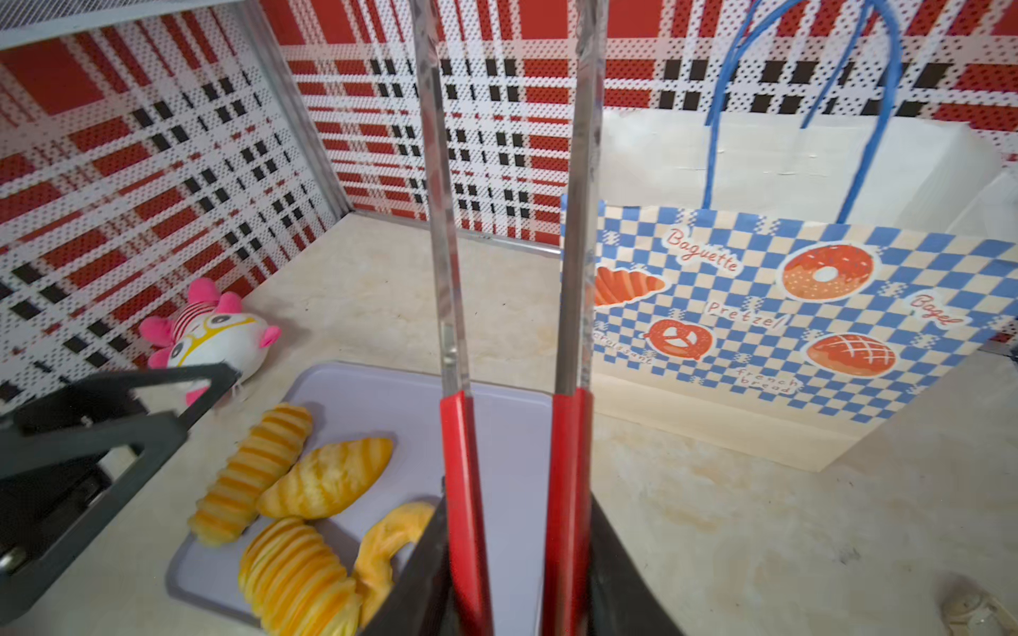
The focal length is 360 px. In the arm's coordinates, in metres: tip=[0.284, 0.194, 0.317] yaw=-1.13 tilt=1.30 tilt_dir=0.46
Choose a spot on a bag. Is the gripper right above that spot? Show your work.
Bag: at (772, 308)
Going straight down, the gripper lands at: (511, 514)
Offset right in the image ≈ 0.182 m
Offset up in the image ≈ 0.153 m
Image right, in the arm's axes = (cos(yaw), sin(yaw)) = (cos(-1.13), sin(-1.13)) = (0.427, -0.904)
Image up, in the arm's axes = (-sin(yaw), cos(yaw)) = (0.904, 0.427)
Move = offset right * image right + offset up * image up = 0.182 * (0.427, -0.904) + 0.153 * (0.904, 0.427) = (0.216, -0.099) m
Target = tip + move = (0.284, 0.194) + (0.216, -0.099) = (0.500, 0.095) m
Length of the move = sqrt(0.216^2 + (-0.099)^2) = 0.238 m
Lined up (within 0.02 m)? 0.238 >= 0.02, so no
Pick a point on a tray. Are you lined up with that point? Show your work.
Tray: at (386, 402)
Going straight down, the gripper lands at: (511, 514)
Offset right in the image ≈ -0.195 m
Offset up in the image ≈ 0.241 m
Image right, in the arm's axes = (cos(yaw), sin(yaw)) = (cos(-1.13), sin(-1.13)) = (0.427, -0.904)
Image up, in the arm's axes = (-sin(yaw), cos(yaw)) = (0.904, 0.427)
Move = offset right * image right + offset up * image up = -0.195 * (0.427, -0.904) + 0.241 * (0.904, 0.427) = (0.135, 0.279) m
Target = tip + move = (0.284, 0.194) + (0.135, 0.279) = (0.419, 0.473) m
Length of the move = sqrt(0.135^2 + 0.279^2) = 0.310 m
Lined up (within 0.02 m)? 0.310 >= 0.02, so no
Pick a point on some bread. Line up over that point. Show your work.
Bread: at (325, 478)
Going straight down, the gripper lands at: (511, 514)
Offset right in the image ≈ -0.220 m
Offset up in the image ≈ 0.131 m
Image right, in the arm's axes = (cos(yaw), sin(yaw)) = (cos(-1.13), sin(-1.13)) = (0.427, -0.904)
Image up, in the arm's axes = (-sin(yaw), cos(yaw)) = (0.904, 0.427)
Move = offset right * image right + offset up * image up = -0.220 * (0.427, -0.904) + 0.131 * (0.904, 0.427) = (0.024, 0.255) m
Target = tip + move = (0.284, 0.194) + (0.024, 0.255) = (0.308, 0.449) m
Length of the move = sqrt(0.024^2 + 0.255^2) = 0.256 m
Lined up before the move (within 0.02 m)? 0.256 >= 0.02, so no
